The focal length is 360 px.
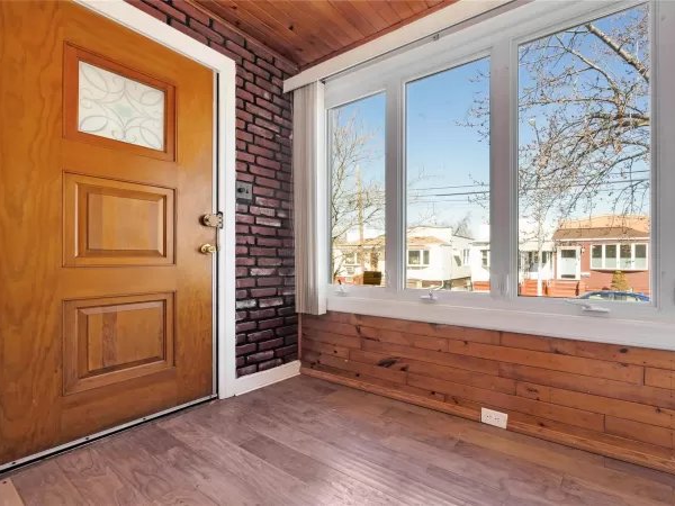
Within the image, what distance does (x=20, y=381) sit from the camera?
1.60m

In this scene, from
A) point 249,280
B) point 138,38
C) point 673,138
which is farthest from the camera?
point 249,280

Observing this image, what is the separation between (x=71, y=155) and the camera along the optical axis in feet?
5.64

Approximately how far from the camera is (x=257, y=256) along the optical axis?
2.50 m

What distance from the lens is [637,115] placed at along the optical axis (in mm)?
1515

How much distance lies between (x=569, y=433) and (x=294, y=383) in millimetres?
1669

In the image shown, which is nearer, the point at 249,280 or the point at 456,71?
the point at 456,71

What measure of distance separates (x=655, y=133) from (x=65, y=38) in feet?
8.72

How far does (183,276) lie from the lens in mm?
2111

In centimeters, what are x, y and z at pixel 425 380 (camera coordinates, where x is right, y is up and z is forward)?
(54, -77, 211)

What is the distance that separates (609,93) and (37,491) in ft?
9.58

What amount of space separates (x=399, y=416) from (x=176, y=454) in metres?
1.12

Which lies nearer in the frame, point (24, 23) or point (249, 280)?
point (24, 23)

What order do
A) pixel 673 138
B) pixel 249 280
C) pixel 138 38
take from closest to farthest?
pixel 673 138 < pixel 138 38 < pixel 249 280

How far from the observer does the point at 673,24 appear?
141cm

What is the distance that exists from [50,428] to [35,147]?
1.23 m

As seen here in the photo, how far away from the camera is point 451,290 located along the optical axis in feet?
6.72

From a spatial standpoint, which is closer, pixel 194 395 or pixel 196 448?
pixel 196 448

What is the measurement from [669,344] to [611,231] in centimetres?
53

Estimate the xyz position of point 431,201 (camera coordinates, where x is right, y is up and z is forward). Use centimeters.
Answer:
(59, 31, 216)

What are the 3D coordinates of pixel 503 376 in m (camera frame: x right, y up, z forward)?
(0.89, -0.65, 1.83)

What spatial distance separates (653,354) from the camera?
4.73ft

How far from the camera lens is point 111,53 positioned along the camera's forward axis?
6.06 ft
